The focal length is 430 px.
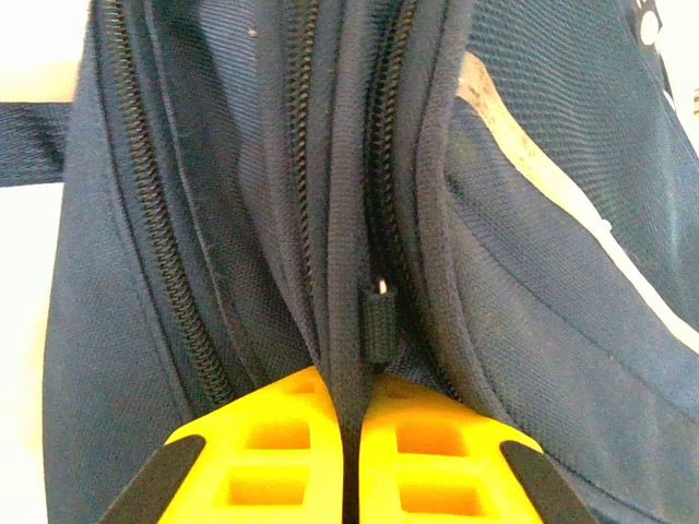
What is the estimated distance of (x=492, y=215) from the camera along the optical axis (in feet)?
0.316

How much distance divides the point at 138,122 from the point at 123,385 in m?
0.061

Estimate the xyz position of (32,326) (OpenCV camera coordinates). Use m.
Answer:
(-0.096, 0.020, 0.129)

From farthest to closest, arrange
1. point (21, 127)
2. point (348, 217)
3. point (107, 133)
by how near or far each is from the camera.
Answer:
point (21, 127)
point (107, 133)
point (348, 217)

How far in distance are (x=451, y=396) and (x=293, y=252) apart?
40 mm

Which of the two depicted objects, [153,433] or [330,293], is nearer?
[330,293]

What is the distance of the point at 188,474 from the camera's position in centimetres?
5.5

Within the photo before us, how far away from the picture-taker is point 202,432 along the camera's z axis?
0.065 m

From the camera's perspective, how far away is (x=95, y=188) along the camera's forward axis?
0.313 ft

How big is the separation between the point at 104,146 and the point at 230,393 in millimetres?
62

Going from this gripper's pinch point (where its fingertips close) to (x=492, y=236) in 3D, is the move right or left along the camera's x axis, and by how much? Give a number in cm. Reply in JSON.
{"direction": "right", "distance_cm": 3.2}

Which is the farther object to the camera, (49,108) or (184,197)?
(49,108)

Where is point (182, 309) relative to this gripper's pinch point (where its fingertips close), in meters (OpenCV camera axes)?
(-0.038, -0.019, 0.001)

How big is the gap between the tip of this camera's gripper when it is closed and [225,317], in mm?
33

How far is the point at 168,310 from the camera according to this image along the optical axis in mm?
98

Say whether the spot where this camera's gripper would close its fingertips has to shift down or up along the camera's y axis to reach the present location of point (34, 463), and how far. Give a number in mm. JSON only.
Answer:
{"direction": "down", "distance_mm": 33}

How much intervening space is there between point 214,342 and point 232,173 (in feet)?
0.127

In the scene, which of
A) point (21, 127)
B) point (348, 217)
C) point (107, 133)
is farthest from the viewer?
point (21, 127)

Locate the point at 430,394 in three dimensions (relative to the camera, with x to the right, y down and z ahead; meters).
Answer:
(0.015, 0.025, 0.079)

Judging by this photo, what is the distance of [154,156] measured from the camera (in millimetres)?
91

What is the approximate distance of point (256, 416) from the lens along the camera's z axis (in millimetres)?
70

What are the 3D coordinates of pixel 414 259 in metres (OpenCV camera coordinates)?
(0.011, 0.000, 0.074)

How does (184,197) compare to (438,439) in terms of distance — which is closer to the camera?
(438,439)

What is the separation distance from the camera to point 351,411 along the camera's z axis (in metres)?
0.072

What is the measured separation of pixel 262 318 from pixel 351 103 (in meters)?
0.053

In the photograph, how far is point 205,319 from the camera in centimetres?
9.8

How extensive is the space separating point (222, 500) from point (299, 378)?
0.030 meters
